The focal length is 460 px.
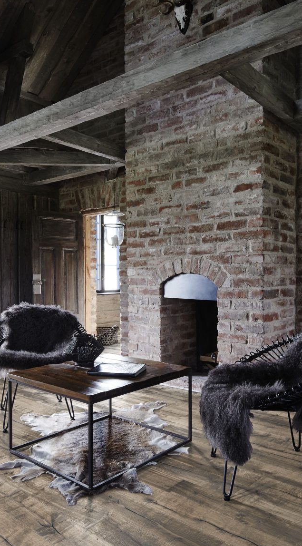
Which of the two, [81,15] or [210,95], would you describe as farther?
[81,15]

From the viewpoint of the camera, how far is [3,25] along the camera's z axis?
570cm

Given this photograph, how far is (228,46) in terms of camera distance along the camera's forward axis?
8.52 feet

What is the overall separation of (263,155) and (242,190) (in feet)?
1.04

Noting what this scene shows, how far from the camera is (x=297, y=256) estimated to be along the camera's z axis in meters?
4.05

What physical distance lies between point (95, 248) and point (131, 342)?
3.82 meters

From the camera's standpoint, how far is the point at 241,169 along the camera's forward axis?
3.71m

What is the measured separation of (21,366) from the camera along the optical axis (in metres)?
3.44

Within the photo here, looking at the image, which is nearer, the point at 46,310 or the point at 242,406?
the point at 242,406

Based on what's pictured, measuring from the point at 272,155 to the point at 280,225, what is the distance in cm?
57

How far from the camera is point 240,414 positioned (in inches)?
84.8

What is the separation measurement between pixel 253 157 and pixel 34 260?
355 cm

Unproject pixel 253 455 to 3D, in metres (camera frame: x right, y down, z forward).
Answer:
(0.62, 1.10, 2.68)

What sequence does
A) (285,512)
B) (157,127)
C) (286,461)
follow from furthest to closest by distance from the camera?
1. (157,127)
2. (286,461)
3. (285,512)

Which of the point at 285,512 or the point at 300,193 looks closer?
the point at 285,512

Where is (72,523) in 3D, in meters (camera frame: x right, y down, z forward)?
(-0.33, 1.09, 2.02)

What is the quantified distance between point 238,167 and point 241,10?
4.04 feet

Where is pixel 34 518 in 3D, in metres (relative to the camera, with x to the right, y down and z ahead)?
(-0.51, 1.10, 2.09)

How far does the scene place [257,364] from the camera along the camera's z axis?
2753 millimetres

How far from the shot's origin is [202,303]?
484 centimetres

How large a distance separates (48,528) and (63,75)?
5849 mm

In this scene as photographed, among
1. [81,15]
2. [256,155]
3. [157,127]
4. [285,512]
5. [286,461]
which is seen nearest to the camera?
[285,512]

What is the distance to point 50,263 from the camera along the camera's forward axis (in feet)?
20.8
